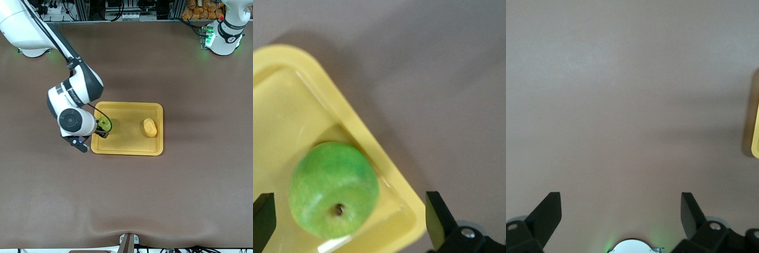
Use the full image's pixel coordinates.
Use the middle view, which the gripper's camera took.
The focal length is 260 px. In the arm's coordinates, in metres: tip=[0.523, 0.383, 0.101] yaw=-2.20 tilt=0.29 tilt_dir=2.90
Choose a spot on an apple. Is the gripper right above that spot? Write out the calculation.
Apple: at (334, 188)
Spot straight below the gripper: (344, 126)
Offset right in the picture ~ -0.012 m
Offset up in the picture ~ -0.025 m
Picture right, in the arm's axes = (cos(yaw), sin(yaw)) = (cos(-2.20), sin(-2.20)) = (-0.589, -0.808)
Picture up, in the arm's axes = (-sin(yaw), cos(yaw)) = (0.808, -0.589)
Move = offset right * picture right + offset up * picture up = -0.012 * (-0.589, -0.808) + (-0.025) * (0.808, -0.589) = (-0.013, 0.024) m
New position = tip + move = (0.523, 0.383) + (-0.013, 0.024) = (0.510, 0.407) m
Distance to move = sqrt((-0.013)**2 + 0.024**2) = 0.027 m
Lined up (within 0.02 m)? 0.027 >= 0.02, so no
